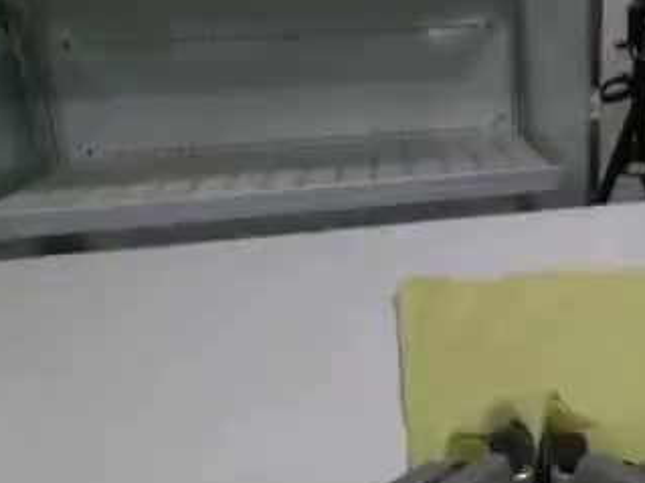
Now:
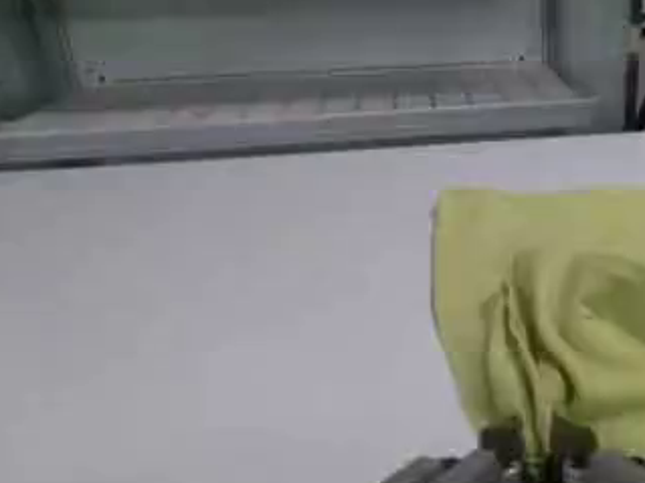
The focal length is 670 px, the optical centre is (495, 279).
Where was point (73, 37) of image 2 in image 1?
[62, 115]
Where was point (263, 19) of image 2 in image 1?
[246, 93]
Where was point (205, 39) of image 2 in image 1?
[190, 113]
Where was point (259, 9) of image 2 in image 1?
[242, 84]
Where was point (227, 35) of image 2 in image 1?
[211, 109]
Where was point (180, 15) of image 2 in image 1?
[167, 91]
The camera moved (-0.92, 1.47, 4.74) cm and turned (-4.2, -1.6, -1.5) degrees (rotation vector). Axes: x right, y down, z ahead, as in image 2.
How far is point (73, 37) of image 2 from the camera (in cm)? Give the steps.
In image 1: (62, 115)
Lens distortion: small
Corrected for the turn = (62, 115) rotated by (4.2, 1.6, 1.5) degrees = (84, 54)
Shift in y = 54 - 37 = 17 px
Pixels from centre = 54 - 279 = -225 px
Depth = (focal length * move down - pixels from centre * move ahead) / shift = (670 * 1.47 - (-225) * 4.74) / 17 = (984.9 - (-1066.5)) / 17 = 2051.4 / 17 = 120.7 cm
